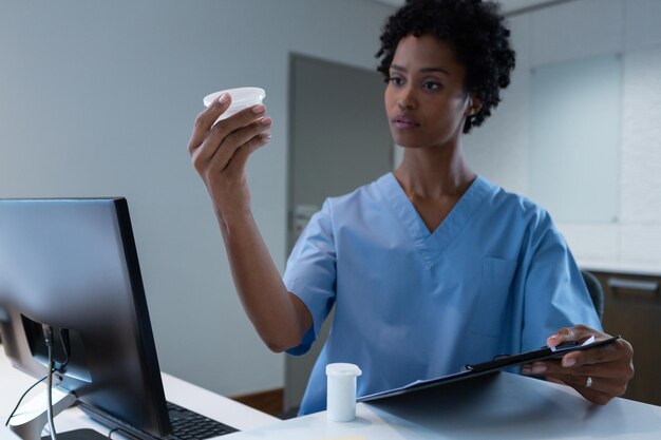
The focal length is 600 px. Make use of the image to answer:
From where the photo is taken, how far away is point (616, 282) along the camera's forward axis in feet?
9.25

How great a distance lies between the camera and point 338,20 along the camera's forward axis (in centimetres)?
371

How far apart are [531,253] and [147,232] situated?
6.88 ft

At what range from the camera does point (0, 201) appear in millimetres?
843

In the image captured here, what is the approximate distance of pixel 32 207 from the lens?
772 millimetres

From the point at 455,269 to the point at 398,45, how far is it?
0.51m

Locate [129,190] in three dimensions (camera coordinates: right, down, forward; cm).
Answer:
(-94, -14, 282)

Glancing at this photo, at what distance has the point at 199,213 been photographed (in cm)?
306

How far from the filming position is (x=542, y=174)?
3.71 meters

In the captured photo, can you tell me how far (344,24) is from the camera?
3.76 meters

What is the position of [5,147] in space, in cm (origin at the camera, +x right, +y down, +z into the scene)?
(-133, -30, 246)

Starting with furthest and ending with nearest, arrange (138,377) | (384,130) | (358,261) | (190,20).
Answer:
(384,130), (190,20), (358,261), (138,377)

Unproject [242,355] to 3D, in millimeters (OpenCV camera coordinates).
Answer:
(-477, 732, 3260)

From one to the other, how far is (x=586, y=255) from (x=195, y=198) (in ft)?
7.35

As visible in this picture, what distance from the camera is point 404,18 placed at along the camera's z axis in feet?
4.36

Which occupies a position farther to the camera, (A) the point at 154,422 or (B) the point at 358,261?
(B) the point at 358,261

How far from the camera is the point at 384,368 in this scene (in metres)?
1.19

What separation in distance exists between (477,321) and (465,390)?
36 cm

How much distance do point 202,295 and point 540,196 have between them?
83.8 inches

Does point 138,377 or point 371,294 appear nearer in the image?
point 138,377

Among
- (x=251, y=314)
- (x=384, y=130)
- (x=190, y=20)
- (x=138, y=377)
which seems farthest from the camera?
(x=384, y=130)

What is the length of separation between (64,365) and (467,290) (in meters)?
0.73

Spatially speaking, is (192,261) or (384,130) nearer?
(192,261)
